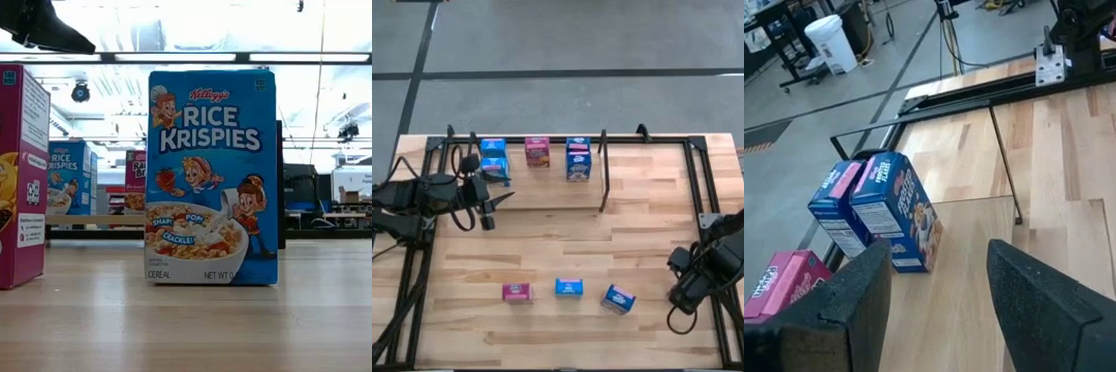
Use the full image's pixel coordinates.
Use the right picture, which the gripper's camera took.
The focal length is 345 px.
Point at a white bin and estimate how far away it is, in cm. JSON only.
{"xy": [828, 43], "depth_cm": 399.6}
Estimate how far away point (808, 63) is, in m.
4.679
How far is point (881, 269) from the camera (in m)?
0.084
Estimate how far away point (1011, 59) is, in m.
2.835
